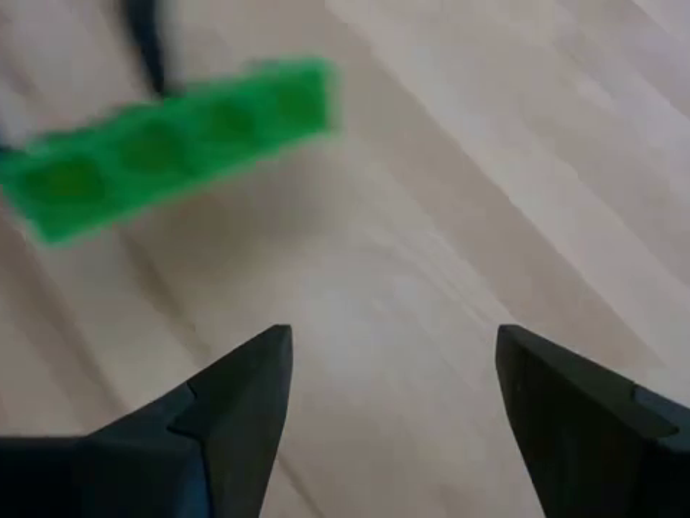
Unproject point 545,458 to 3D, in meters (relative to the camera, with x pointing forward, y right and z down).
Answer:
(0.082, 0.036, 0.036)

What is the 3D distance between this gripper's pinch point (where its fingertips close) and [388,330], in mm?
141

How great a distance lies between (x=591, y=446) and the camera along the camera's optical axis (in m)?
0.069

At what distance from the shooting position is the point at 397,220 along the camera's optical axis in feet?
0.882

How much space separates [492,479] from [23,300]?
0.258 meters

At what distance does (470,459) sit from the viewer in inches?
9.05

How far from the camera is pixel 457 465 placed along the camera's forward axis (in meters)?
0.229

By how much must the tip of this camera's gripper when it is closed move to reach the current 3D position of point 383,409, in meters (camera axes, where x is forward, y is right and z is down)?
(0.126, 0.008, 0.057)

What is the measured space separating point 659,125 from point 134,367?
35.1 cm

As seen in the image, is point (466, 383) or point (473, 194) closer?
point (466, 383)

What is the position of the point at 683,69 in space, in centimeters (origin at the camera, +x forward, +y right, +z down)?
(31.8, 23.6, -13.2)

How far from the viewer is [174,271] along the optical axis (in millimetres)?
252

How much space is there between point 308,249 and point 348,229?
0.026 m

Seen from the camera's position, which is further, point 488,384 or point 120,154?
point 488,384

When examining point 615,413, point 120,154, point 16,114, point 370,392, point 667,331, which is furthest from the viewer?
point 16,114

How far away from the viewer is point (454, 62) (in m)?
0.308

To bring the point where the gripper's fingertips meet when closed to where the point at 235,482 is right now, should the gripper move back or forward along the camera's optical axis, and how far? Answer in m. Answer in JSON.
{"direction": "back", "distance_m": 0.038}

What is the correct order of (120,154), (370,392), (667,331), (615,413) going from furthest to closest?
(667,331) > (370,392) > (120,154) > (615,413)

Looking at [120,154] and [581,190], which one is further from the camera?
[581,190]

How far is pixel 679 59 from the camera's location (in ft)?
1.052

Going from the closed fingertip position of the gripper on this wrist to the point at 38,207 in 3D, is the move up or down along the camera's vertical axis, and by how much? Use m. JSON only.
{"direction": "up", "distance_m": 0.038}

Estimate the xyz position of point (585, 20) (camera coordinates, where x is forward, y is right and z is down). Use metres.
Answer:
(0.326, 0.171, -0.169)

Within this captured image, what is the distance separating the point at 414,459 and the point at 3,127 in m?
0.300

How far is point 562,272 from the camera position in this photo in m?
0.265

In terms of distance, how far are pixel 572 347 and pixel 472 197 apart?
101 mm

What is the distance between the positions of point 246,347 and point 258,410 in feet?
0.048

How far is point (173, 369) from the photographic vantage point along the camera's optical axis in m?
0.236
